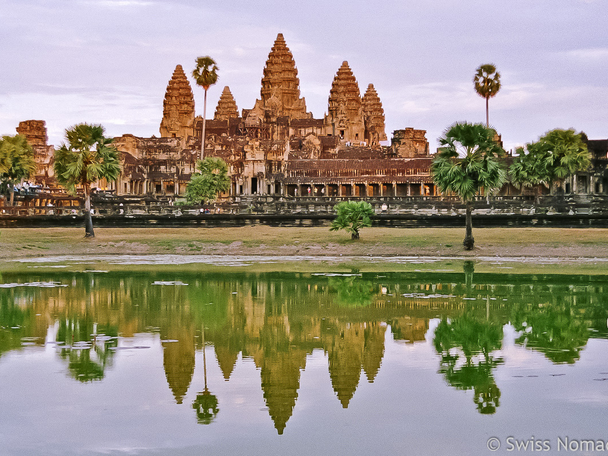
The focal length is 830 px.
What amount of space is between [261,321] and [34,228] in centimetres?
4189

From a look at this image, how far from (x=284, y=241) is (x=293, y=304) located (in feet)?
80.7

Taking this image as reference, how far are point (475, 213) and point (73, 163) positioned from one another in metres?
27.0

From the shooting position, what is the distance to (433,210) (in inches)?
2318

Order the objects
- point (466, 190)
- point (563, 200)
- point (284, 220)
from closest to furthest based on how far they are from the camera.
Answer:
point (466, 190)
point (284, 220)
point (563, 200)

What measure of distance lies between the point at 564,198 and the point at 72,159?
44.0 meters

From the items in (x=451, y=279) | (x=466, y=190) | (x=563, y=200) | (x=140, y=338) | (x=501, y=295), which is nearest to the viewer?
(x=140, y=338)

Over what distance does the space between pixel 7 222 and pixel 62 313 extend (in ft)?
135

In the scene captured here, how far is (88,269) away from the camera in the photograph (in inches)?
1338

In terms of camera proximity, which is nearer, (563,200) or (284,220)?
(284,220)

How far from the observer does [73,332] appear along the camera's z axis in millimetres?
17218

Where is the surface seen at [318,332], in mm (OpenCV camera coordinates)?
(302, 2206, 17506)

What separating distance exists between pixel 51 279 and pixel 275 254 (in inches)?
632

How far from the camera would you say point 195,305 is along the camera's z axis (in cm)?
2151

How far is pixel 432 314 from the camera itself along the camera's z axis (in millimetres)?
20153

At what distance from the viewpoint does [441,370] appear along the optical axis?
44.3ft

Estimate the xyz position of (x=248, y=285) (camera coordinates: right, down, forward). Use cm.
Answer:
(-186, 191, 2746)

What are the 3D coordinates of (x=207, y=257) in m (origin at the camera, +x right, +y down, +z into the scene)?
(-4.85, 1.51, 41.53)

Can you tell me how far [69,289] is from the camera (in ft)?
83.8

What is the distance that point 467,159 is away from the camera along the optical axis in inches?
1654

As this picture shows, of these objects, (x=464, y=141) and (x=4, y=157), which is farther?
(x=4, y=157)

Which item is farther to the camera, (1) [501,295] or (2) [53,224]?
(2) [53,224]

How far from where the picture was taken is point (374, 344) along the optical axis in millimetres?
16020
